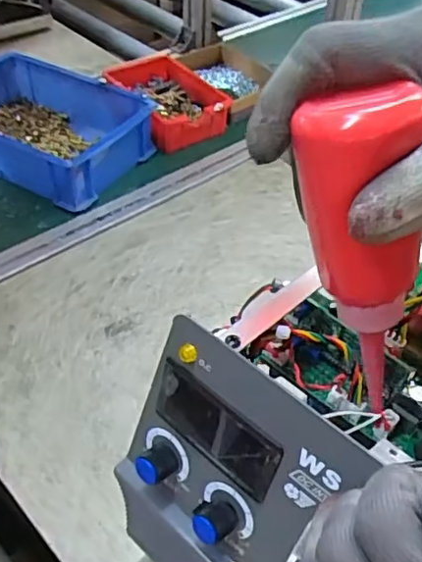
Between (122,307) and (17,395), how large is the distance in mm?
162

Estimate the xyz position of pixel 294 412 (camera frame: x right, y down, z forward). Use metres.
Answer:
(0.037, 0.058, 0.248)

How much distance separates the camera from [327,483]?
246 millimetres

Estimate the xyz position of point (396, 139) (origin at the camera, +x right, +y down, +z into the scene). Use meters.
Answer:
(0.064, -0.048, 0.199)

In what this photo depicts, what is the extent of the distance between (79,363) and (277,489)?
1.314ft

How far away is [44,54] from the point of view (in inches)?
48.76

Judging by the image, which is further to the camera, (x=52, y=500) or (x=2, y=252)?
(x=2, y=252)

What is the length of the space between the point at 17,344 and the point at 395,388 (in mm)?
469

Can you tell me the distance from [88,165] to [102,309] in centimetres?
21.1

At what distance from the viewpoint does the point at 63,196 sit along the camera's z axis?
2.677 feet

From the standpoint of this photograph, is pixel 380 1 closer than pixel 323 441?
No

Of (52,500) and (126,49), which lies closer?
(52,500)

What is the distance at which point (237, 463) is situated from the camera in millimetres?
279

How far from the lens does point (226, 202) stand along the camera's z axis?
2.780ft

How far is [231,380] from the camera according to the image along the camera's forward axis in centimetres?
26.9

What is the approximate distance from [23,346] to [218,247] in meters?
0.285

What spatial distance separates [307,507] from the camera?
258 mm

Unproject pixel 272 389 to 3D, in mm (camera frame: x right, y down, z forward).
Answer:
(28, 49, 254)

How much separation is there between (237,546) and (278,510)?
50 mm

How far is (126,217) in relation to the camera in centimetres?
81.6

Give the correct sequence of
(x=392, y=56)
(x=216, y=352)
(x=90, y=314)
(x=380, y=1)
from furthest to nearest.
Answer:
1. (x=380, y=1)
2. (x=90, y=314)
3. (x=216, y=352)
4. (x=392, y=56)

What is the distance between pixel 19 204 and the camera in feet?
2.730

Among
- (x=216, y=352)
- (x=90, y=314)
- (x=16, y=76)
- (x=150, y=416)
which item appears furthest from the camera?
(x=16, y=76)
